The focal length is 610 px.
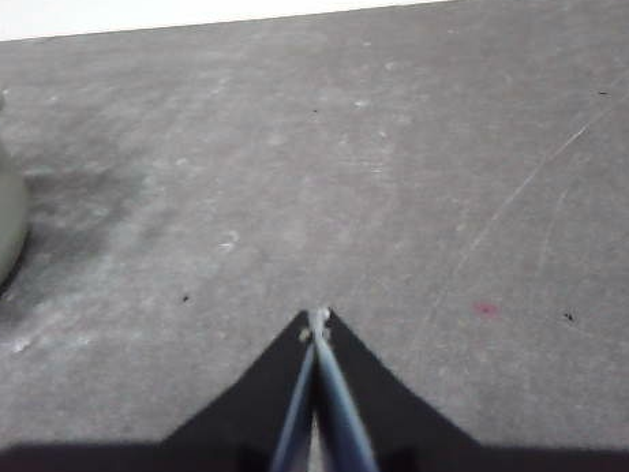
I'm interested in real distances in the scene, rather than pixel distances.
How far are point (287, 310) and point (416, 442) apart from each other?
24.1cm

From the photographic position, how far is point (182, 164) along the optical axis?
1.540 ft

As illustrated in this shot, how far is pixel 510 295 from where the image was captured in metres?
0.30

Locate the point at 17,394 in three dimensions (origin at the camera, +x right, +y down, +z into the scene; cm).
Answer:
(-14.2, 7.6, 30.0)

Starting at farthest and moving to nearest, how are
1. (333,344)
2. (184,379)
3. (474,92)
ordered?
(474,92) > (184,379) > (333,344)

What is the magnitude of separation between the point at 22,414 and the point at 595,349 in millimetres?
259

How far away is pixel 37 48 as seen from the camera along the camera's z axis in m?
0.80

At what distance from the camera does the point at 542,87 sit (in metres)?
0.48

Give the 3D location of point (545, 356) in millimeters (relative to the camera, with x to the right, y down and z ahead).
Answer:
(100, 52, 271)

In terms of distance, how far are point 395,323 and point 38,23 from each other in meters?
0.76

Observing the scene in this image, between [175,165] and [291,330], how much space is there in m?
0.37

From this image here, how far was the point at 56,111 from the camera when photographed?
0.60 meters

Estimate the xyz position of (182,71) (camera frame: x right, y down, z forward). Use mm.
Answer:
(-140, -175, 646)

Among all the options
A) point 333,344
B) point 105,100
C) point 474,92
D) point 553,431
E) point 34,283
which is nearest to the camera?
point 333,344

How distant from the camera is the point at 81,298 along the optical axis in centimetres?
35.3

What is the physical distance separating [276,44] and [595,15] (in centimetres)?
32.8

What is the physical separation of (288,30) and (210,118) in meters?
0.23

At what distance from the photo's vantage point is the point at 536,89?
483 mm

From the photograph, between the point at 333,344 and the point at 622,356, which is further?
the point at 622,356

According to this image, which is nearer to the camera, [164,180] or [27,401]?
[27,401]

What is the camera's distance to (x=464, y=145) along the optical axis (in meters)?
0.43

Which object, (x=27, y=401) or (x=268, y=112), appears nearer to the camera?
(x=27, y=401)

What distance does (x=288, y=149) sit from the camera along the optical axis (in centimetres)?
46.5
